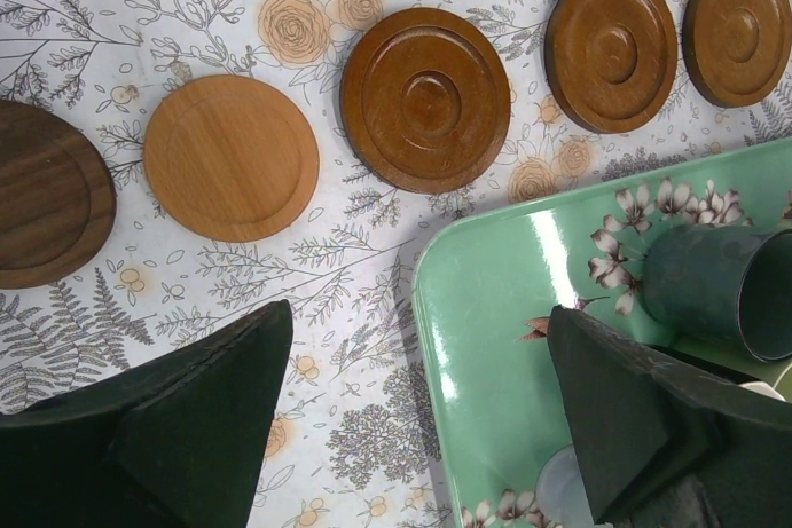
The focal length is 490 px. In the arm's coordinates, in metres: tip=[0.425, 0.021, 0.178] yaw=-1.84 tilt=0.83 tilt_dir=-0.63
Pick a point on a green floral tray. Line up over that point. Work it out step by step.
Green floral tray: at (491, 322)
Where the gripper would land: (328, 262)
Error right in the image ≈ 0.112 m
Error up in the image ≈ -0.047 m
Image right, in the arm's axes = (cos(yaw), sin(yaw)) = (cos(-1.84), sin(-1.84)) = (-0.266, -0.964)
Image up, in the arm's axes = (-sin(yaw), cos(yaw)) = (0.964, -0.266)
Move = error right × image right + error up × image up = 0.112 × (-0.266, -0.964) + (-0.047) × (0.964, -0.266) = (-0.075, -0.095) m
Goal = tip + move = (0.425, 0.021) + (-0.075, -0.095) = (0.350, -0.074) m
Distance to move = √((-0.075)² + (-0.095)²) = 0.121 m
Lined up already (within 0.02 m)? 0.121 ≥ 0.02, so no
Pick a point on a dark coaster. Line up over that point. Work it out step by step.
Dark coaster: at (9, 190)
Where the gripper would land: (328, 262)
Error right in the image ≈ -0.154 m
Error up in the image ≈ 0.042 m
Image right, in the arm's axes = (cos(yaw), sin(yaw)) = (cos(-1.84), sin(-1.84)) = (-0.266, -0.964)
Image up, in the arm's axes = (-sin(yaw), cos(yaw)) = (0.964, -0.266)
Move = error right × image right + error up × image up = -0.154 × (-0.266, -0.964) + 0.042 × (0.964, -0.266) = (0.081, 0.137) m
Goal = tip + move = (0.425, 0.021) + (0.081, 0.137) = (0.506, 0.158) m
Distance to move = √(0.081² + 0.137²) = 0.159 m
Lined up already (within 0.02 m)? 0.159 ≥ 0.02, so no
